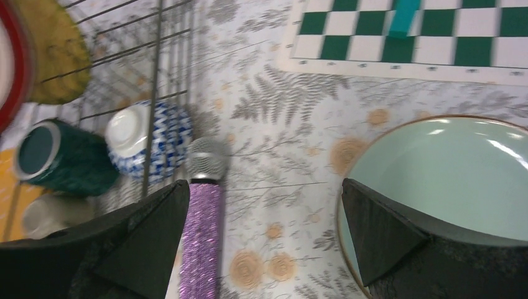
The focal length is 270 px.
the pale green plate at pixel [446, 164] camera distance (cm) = 26.3
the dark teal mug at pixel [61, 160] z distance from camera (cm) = 30.4
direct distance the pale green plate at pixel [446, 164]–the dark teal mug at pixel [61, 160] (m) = 0.413
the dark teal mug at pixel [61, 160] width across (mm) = 79
